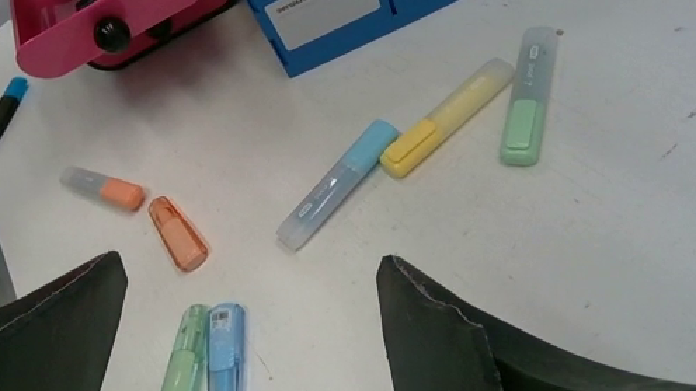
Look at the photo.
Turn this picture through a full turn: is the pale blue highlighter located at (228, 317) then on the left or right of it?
left

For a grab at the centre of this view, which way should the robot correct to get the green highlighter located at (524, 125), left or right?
right

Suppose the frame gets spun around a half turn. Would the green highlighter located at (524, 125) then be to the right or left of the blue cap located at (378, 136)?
left

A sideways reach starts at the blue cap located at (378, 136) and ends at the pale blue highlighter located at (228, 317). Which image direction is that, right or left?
left

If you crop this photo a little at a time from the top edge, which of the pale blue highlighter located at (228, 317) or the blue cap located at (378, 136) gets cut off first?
the blue cap

